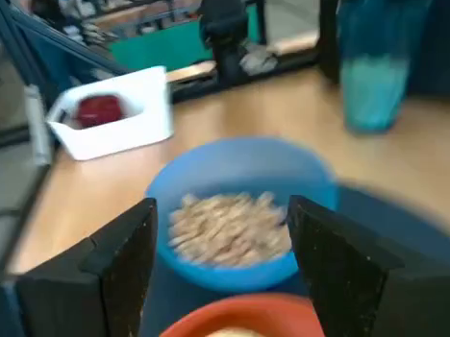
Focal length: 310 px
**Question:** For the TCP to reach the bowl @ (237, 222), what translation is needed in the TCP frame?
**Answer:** Looks like 0.037 meters right, 0.107 meters down and 0.170 meters forward.

